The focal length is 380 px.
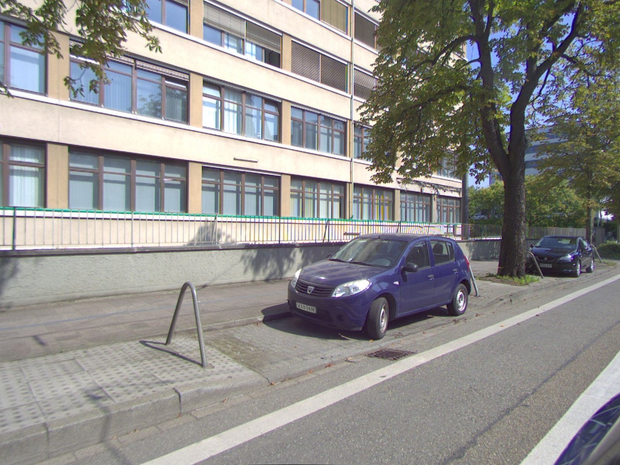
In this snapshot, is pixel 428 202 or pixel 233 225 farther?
pixel 428 202

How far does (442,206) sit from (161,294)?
31512mm

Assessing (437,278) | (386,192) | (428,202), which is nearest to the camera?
(437,278)

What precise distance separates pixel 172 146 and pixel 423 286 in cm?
1462

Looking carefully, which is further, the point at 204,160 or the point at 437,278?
the point at 204,160

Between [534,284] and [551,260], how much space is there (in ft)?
14.5

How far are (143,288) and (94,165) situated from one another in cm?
1026

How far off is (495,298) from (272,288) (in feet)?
16.5

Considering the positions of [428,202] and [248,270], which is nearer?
[248,270]

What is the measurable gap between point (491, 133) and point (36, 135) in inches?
619

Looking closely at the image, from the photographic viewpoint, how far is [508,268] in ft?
38.1

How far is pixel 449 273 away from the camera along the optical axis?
7.13 metres

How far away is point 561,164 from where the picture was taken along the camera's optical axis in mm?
19959

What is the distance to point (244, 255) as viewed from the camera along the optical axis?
9717 millimetres

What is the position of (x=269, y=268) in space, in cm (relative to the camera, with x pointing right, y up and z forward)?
(-109, -93, 1030)

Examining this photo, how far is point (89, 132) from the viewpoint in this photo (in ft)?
49.8

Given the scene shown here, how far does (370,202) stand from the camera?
2881 cm

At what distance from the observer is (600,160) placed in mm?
19210

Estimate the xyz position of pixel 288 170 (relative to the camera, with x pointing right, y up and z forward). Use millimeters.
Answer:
(-1316, 3506, 22545)

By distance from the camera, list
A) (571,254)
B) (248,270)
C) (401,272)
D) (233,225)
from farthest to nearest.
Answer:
(233,225)
(571,254)
(248,270)
(401,272)

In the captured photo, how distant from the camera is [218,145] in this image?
1929 centimetres

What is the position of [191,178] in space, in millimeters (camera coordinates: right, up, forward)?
(-5755, 2530, 18392)

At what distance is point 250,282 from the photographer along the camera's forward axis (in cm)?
979
